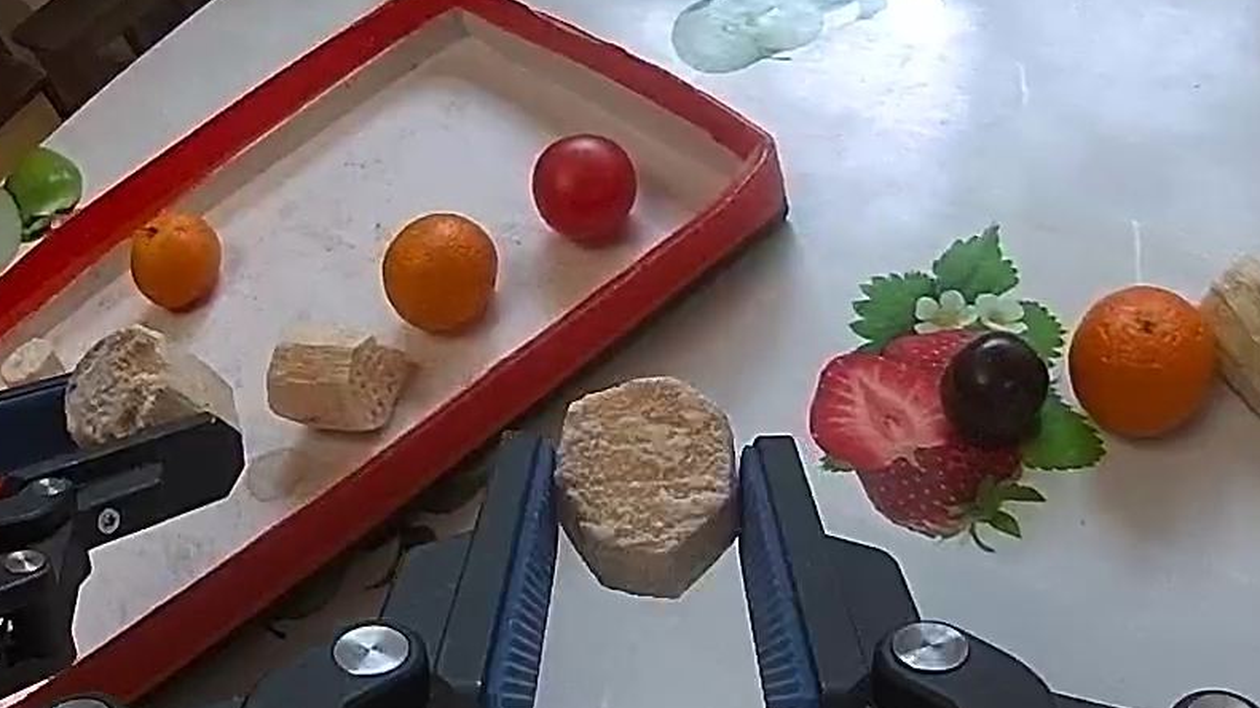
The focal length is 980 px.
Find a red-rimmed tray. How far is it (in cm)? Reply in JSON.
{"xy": [423, 109], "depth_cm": 38.6}
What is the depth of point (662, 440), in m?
0.117
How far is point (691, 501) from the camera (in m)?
0.111
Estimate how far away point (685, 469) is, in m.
0.114
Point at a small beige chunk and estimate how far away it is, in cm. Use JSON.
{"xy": [645, 447], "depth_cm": 11.7}
